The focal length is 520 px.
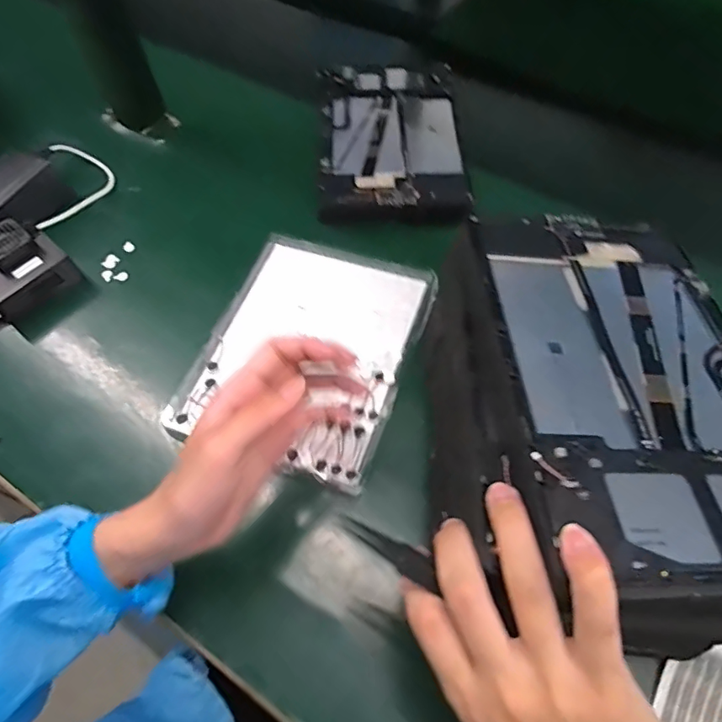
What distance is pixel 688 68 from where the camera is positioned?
24.81 inches

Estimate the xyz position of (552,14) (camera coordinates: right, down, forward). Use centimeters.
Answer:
(25.2, -45.5, 67.8)

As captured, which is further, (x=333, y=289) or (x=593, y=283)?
(x=333, y=289)

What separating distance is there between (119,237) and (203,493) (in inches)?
13.68

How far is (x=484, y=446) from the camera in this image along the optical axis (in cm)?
27.2

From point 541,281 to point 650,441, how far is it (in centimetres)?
11.3

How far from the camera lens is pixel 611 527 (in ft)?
0.720

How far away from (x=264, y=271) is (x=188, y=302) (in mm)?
129

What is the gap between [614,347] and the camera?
0.291m

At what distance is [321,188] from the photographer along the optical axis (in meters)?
0.509

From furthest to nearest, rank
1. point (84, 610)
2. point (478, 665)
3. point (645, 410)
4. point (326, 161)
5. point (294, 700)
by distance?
point (326, 161) > point (294, 700) > point (84, 610) > point (645, 410) > point (478, 665)

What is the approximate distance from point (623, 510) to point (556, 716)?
0.287 feet

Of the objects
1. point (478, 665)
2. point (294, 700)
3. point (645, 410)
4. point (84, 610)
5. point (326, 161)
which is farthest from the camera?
point (326, 161)

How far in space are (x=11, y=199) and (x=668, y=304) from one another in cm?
56.6

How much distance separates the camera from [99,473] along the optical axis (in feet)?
1.323

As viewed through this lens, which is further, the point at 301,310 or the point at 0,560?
the point at 301,310

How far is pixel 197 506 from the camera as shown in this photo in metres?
0.275

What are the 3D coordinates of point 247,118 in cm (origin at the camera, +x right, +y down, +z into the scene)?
(-15.4, -33.1, 70.4)

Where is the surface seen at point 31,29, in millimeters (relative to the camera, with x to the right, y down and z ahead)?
(-486, -490, 762)

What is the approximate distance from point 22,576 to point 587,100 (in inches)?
31.04

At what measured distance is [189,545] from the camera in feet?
0.983

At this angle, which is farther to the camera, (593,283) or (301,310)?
(301,310)

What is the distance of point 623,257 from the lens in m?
0.341
